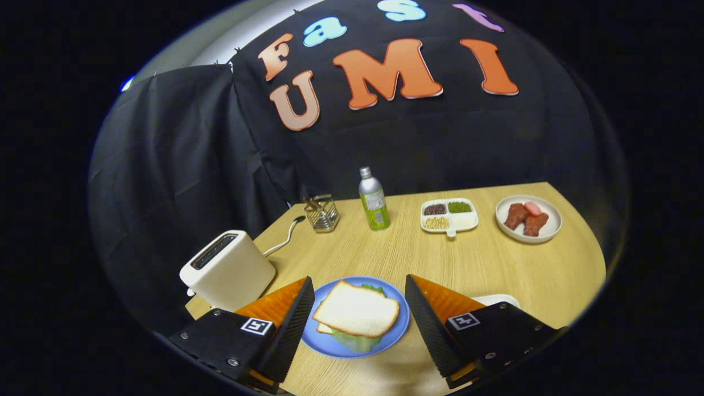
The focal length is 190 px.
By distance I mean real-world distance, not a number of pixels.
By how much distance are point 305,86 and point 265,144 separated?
0.493 metres

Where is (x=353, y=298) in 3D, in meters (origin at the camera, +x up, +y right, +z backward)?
(-0.202, 0.001, -0.284)

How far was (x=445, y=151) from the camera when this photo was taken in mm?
608

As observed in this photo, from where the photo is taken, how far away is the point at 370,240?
1.621 ft

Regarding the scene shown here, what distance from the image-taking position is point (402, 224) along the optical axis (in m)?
0.520

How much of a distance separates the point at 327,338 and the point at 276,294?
0.761ft

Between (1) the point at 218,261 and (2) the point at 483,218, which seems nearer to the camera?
(1) the point at 218,261

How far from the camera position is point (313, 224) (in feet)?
1.958

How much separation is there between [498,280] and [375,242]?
32.6 cm

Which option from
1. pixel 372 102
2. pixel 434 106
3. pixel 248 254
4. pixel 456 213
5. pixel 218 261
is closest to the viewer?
pixel 218 261

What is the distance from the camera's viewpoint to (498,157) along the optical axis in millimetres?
514

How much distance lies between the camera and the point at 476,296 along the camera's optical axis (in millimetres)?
228

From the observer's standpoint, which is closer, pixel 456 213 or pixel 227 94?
pixel 456 213

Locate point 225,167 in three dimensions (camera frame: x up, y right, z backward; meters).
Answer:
(0.208, -0.738, -0.893)

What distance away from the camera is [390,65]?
0.503m

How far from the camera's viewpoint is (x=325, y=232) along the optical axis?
598 millimetres

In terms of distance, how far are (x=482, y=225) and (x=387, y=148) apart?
48.7 cm

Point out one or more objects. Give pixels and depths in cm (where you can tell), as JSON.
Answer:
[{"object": "blue plate", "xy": [334, 346]}, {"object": "table", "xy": [500, 264], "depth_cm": 26.2}]
